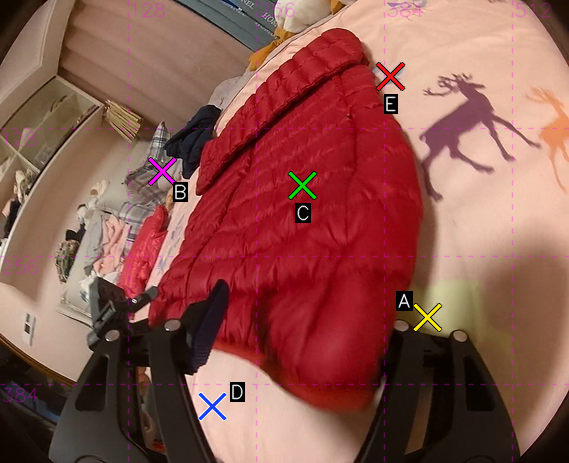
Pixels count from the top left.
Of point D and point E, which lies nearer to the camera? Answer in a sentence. Of point D and point E, the one in front from the camera's view is point D.
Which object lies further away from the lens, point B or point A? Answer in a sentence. In terms of distance to the camera, between point B and point A the larger belongs to point B.
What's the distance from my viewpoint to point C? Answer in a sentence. The distance from the camera to point C is 16.1 centimeters.
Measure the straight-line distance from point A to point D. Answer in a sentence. Measured in 3D, the distance from point A to point D is 19.1 centimeters.
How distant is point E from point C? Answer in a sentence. Between point C and point E, the distance is 17.4 centimeters.
